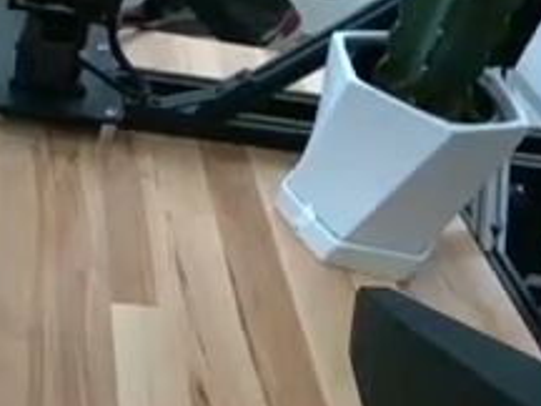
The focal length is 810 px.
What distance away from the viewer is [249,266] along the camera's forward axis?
1.991 feet

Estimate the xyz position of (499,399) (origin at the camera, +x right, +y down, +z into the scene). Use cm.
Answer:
(2.1, 1.8, 8.2)

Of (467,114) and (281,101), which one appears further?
(281,101)

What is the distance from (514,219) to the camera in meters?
0.847

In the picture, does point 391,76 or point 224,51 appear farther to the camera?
point 224,51

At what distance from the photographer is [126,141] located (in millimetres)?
682

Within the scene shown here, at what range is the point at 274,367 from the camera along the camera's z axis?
538 mm

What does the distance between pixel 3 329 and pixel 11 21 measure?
35.2cm

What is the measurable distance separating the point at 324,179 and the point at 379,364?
528mm

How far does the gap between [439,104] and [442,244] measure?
0.500 ft

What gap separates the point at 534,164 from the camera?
828 millimetres

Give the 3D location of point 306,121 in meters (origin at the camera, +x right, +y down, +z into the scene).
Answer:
(0.029, -0.074, 0.758)

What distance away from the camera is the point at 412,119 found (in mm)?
560

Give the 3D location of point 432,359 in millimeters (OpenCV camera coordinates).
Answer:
(16, 17, 92)

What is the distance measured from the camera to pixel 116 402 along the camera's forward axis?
18.57 inches

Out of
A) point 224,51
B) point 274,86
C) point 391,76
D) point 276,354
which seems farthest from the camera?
point 224,51

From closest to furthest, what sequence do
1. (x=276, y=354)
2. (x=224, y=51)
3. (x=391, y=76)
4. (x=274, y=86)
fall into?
1. (x=276, y=354)
2. (x=391, y=76)
3. (x=274, y=86)
4. (x=224, y=51)

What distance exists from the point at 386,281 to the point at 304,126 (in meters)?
0.174

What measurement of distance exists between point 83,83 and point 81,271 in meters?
0.200

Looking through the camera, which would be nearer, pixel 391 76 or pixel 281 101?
pixel 391 76

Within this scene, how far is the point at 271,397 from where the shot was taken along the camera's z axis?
0.518 m

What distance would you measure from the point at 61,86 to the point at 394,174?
0.906 ft

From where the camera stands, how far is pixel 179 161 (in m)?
0.683
